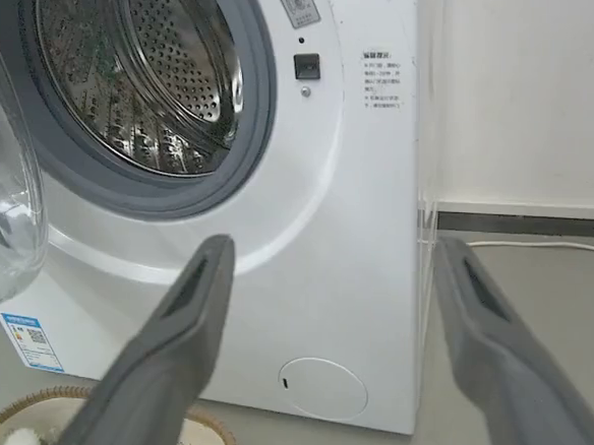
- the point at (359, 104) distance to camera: 0.409 m
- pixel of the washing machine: (374, 266)
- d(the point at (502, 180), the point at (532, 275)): 0.190 m
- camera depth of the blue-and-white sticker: 0.743 m
